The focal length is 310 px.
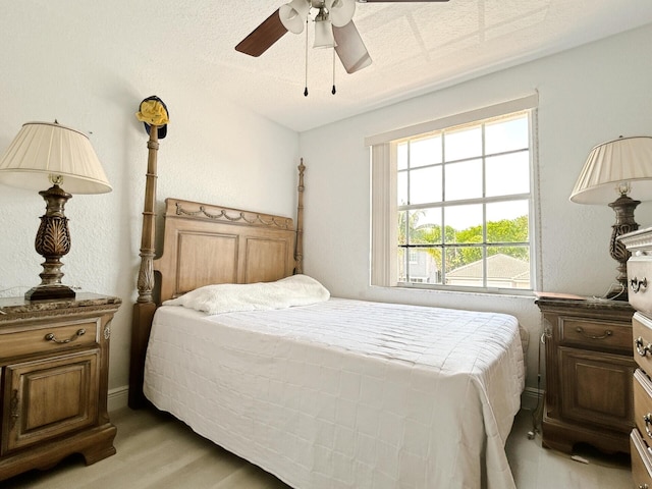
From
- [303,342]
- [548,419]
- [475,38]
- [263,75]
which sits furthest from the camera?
[263,75]

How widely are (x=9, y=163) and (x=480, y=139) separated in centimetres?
312

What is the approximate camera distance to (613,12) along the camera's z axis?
6.20 ft

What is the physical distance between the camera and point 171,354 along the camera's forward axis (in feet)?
6.40

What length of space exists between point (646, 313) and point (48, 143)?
2491mm

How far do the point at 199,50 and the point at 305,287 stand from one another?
2050 mm

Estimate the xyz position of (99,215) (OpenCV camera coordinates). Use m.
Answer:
(-1.56, -0.20, 2.12)

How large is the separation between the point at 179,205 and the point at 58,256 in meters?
0.93

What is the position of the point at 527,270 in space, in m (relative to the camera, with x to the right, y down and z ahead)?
(1.58, 0.20, 2.42)

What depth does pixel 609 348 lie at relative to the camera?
5.20 ft

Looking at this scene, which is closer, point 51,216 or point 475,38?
point 51,216

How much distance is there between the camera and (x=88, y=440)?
5.11 feet

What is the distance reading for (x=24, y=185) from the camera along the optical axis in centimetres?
176

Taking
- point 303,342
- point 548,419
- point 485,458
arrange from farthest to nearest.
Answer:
point 548,419 > point 303,342 > point 485,458

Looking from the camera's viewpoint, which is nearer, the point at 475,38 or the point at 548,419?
the point at 548,419

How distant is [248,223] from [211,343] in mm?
1464

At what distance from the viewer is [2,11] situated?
178 centimetres

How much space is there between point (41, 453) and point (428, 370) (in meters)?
1.77

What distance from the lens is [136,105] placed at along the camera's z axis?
234cm

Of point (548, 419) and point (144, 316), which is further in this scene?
point (144, 316)

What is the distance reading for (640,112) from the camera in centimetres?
198

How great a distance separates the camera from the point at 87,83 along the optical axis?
6.86 feet

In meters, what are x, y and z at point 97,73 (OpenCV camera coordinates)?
(-1.59, -1.18, 2.14)
